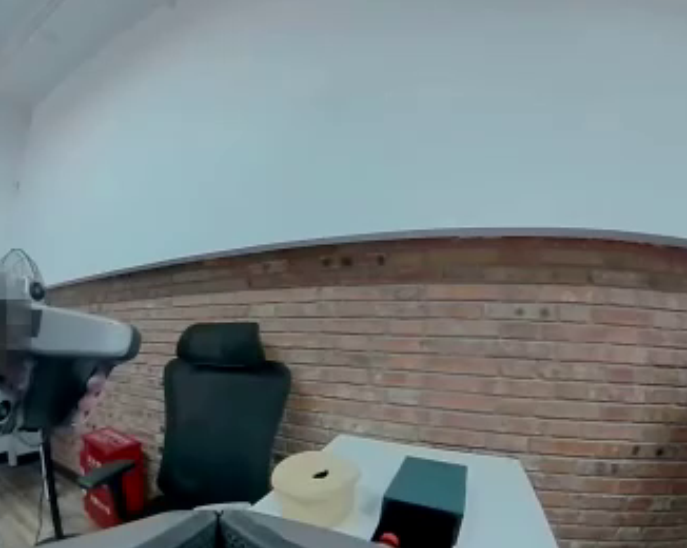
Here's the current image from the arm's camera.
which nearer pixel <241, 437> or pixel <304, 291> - pixel <241, 437>
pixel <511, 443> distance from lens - 101.0 centimetres
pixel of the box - <424, 504>
